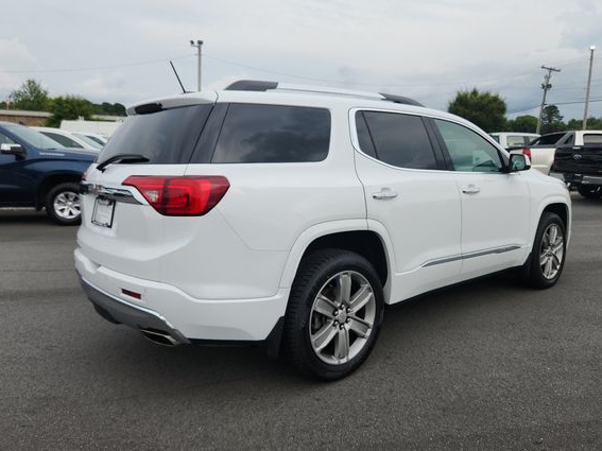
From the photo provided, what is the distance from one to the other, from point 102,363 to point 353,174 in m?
2.05

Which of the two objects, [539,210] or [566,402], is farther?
[539,210]

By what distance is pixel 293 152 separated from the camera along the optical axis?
277 cm

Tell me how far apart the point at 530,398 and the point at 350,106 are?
2056 mm

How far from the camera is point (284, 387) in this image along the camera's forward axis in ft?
9.42

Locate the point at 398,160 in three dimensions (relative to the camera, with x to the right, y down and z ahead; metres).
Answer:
(0.67, -0.45, 3.28)

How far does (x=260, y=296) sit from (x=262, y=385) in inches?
27.2

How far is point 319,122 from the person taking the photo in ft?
9.63

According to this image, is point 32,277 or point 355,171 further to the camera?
point 32,277

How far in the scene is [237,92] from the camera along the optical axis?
2725mm

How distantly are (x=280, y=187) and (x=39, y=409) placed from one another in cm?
178

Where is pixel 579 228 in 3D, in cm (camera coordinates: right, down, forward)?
(492, 6, 840)

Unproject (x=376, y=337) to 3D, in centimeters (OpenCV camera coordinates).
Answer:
(49, 74, 314)

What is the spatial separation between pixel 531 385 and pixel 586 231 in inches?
250

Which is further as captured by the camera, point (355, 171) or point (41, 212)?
point (41, 212)

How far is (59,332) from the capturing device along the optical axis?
12.1 feet

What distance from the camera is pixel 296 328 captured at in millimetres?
2655

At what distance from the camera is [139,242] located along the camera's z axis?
2555mm

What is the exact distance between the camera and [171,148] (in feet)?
8.55

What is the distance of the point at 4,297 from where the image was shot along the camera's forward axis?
4523 millimetres

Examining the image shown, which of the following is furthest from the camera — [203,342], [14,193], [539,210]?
[14,193]

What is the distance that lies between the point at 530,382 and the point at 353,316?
44.9 inches

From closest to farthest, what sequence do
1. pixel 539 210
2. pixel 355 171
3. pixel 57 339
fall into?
pixel 355 171, pixel 57 339, pixel 539 210
